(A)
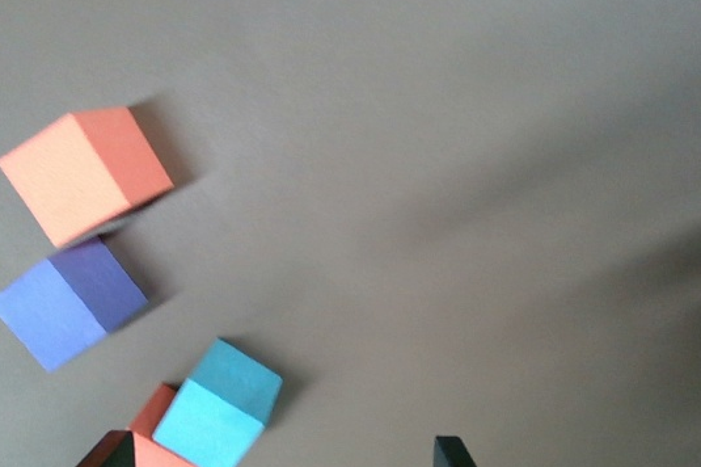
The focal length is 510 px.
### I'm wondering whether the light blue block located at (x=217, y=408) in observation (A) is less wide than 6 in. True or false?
true

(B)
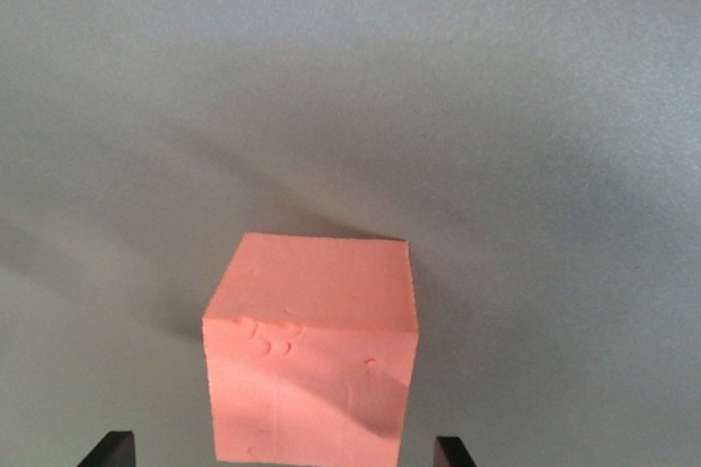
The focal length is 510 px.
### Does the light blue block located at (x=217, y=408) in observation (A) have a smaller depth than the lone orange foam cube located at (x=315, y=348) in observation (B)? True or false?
false

